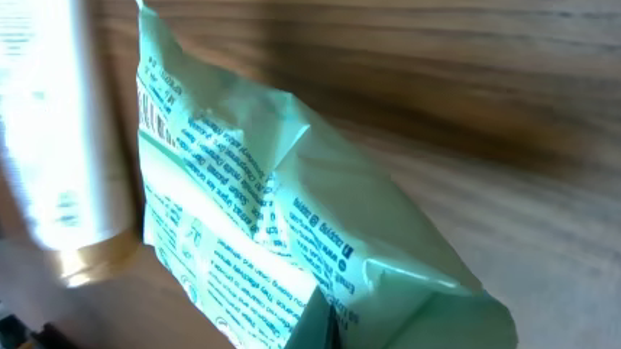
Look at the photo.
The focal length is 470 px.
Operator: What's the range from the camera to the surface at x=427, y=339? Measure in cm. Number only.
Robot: 7.4
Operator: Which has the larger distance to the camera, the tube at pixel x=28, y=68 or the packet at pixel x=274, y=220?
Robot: tube
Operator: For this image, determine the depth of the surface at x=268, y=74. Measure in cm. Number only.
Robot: 18.2
